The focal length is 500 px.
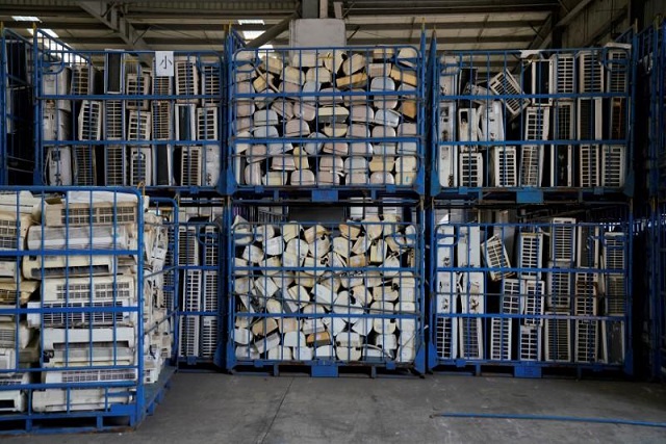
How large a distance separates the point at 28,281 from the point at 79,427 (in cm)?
149

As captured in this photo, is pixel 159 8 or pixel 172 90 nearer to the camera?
pixel 172 90

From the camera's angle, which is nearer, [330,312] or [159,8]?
[330,312]

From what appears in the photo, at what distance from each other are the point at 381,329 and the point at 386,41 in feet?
33.9

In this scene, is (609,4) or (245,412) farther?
(609,4)

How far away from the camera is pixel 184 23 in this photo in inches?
534

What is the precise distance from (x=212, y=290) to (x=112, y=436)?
2.55 metres

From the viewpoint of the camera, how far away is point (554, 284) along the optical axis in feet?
22.4

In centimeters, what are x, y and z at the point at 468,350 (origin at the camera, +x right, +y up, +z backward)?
(186, -177, -688)

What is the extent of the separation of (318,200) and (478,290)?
2.51 metres

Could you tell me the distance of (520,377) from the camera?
22.3 feet

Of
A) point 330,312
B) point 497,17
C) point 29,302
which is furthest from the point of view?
point 497,17

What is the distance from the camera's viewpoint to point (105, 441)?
462 centimetres

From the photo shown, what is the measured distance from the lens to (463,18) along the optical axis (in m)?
12.9

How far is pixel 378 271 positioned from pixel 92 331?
11.5 feet

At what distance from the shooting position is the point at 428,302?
274 inches

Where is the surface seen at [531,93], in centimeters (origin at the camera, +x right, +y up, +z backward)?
(276, 180, -698)

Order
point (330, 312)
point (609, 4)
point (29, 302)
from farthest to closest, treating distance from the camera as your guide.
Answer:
point (609, 4) → point (330, 312) → point (29, 302)

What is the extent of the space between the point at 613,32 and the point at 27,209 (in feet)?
36.3

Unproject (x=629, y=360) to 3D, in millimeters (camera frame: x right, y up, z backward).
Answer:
(3905, -1825, -6605)

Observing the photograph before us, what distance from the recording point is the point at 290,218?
8.94 metres

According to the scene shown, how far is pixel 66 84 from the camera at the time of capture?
7.21 m

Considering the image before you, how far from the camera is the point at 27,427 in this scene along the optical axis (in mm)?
4730
